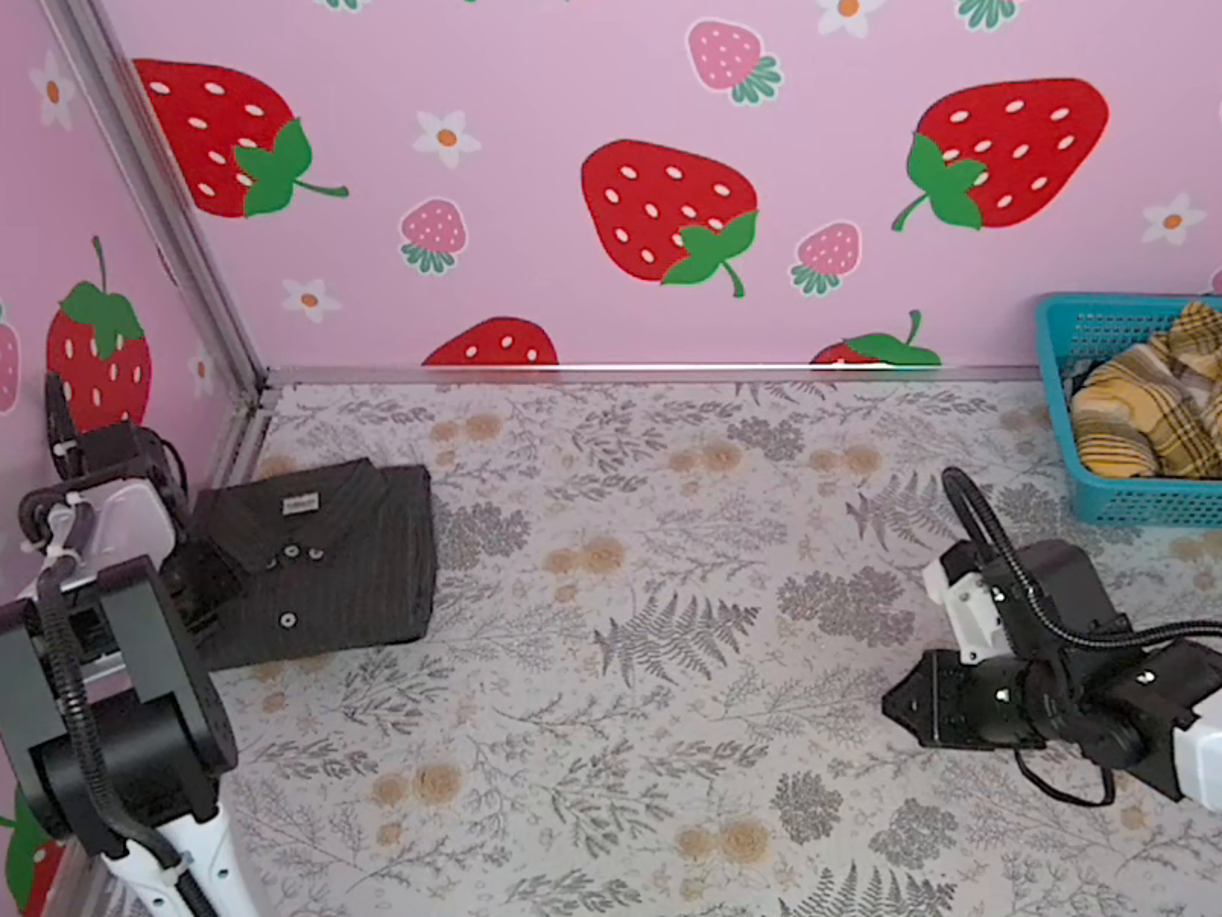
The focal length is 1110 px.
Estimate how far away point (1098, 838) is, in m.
0.904
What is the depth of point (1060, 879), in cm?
88.3
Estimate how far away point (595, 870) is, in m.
0.888
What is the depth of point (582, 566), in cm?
107.3
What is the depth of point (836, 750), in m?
0.952
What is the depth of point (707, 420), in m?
1.199
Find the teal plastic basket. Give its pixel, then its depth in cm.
(1113, 502), 105.5 cm
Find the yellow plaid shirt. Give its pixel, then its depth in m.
(1180, 405), 1.056 m
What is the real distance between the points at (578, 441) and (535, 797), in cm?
39.7
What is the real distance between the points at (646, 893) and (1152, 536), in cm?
59.9
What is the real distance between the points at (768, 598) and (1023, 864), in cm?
32.4
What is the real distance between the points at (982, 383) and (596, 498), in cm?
45.1
